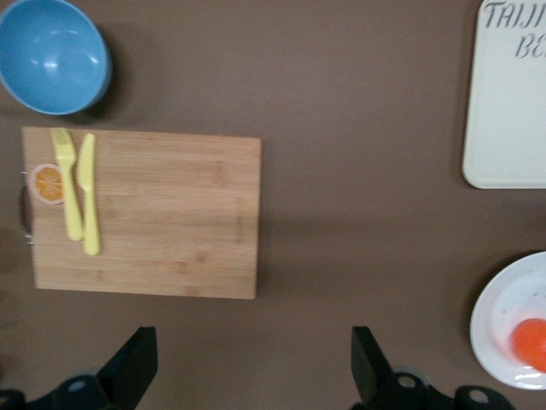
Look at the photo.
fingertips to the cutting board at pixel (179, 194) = 33.6 centimeters
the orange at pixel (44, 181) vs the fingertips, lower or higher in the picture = Higher
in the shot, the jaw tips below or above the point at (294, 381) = Above
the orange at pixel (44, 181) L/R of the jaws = Left
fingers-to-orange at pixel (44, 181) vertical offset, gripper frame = 7.4 centimeters up
